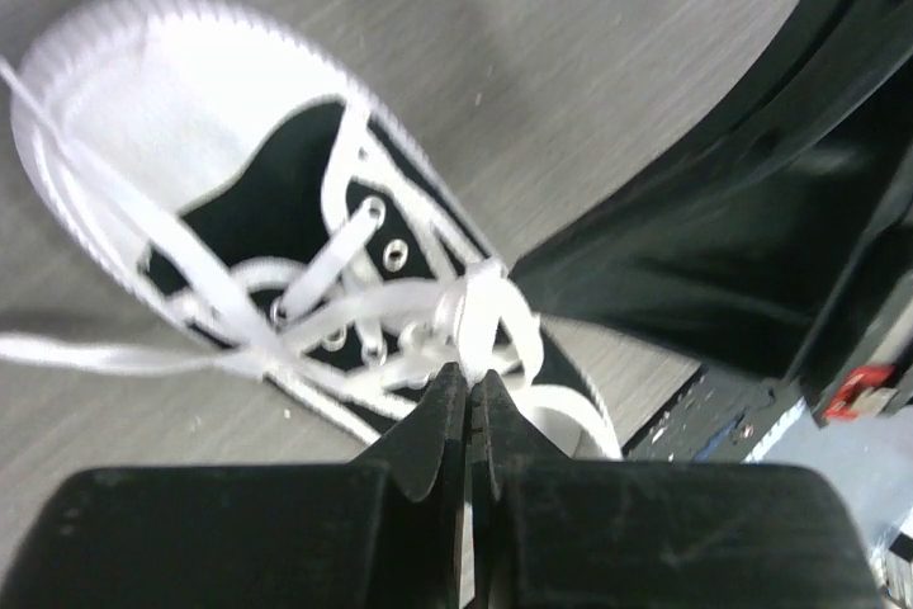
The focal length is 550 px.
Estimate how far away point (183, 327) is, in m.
0.160
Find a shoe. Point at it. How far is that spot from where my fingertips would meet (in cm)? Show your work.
Where the fingertips would meet: pixel (463, 373), depth ≈ 14.9 cm
Shoe: pixel (235, 178), depth ≈ 15.1 cm
Ahead = object depth − fingertip depth = 15.1 − 14.9 = 0.2 cm
Right of the fingertips ≈ -6.3 cm
Down from the fingertips ≈ -5.4 cm
Total distance = √(ahead² + right² + down²) = √(0.2² + (-6.3)² + (-5.4)²) = 8.3 cm
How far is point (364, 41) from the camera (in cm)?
19.3
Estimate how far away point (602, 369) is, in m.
0.311
